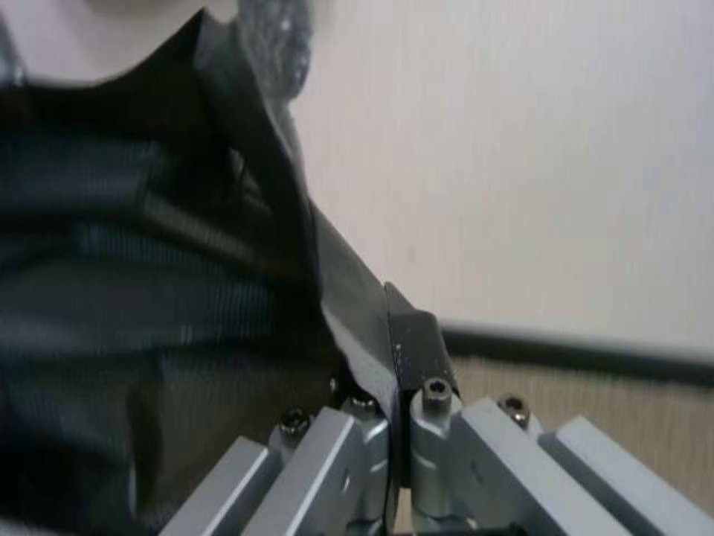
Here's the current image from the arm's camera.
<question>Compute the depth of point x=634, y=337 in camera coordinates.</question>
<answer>It's about 55.5 centimetres away.</answer>
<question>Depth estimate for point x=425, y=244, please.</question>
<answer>The depth is 51.0 centimetres.</answer>
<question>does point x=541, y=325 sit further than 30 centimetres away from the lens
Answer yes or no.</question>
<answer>yes</answer>
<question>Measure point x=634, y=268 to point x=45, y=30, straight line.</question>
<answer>About 76.5 centimetres apart.</answer>
